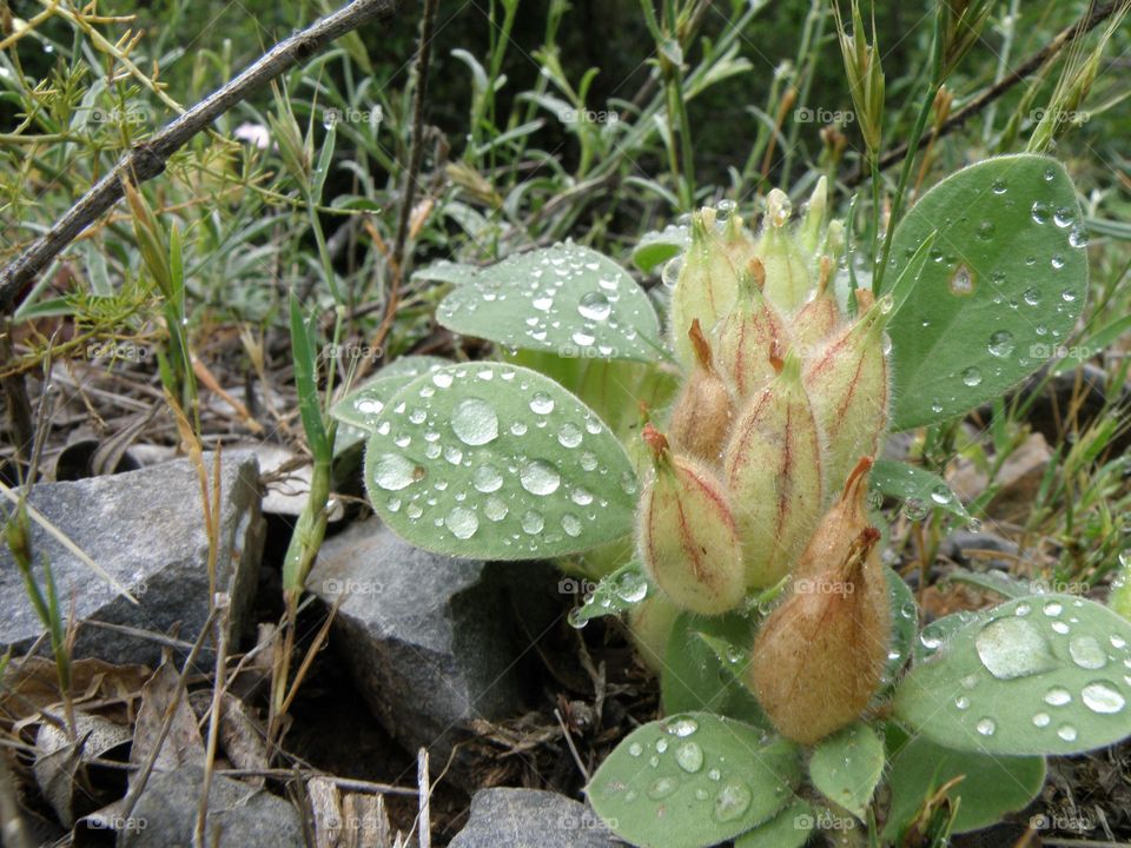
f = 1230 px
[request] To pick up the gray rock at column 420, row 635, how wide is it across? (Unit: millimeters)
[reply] Roughly 32 mm
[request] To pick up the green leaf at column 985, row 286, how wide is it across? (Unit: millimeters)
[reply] Roughly 25 mm
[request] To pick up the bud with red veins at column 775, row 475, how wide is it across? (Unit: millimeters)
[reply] Roughly 11 mm
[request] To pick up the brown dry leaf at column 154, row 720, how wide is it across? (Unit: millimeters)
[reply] Roughly 7 mm
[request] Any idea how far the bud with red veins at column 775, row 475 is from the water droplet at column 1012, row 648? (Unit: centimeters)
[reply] Roughly 3.1 cm
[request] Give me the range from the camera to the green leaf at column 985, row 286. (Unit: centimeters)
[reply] Roughly 15.8 cm
